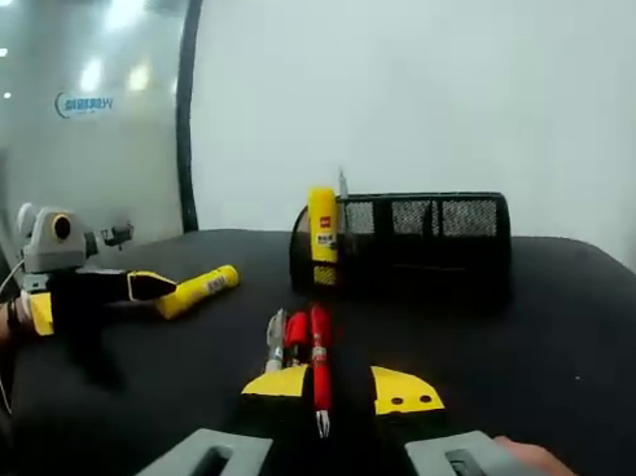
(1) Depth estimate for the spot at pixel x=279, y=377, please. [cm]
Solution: 9.4 centimeters
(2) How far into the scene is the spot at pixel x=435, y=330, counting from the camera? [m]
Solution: 0.189 meters
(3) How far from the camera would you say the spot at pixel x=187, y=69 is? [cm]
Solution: 88.6 centimeters
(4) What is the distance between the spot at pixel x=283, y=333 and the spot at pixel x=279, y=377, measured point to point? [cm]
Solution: 11.5 centimeters
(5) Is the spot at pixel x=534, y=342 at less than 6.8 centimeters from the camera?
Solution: Nope
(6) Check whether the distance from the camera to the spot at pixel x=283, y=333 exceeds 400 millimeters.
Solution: Nope
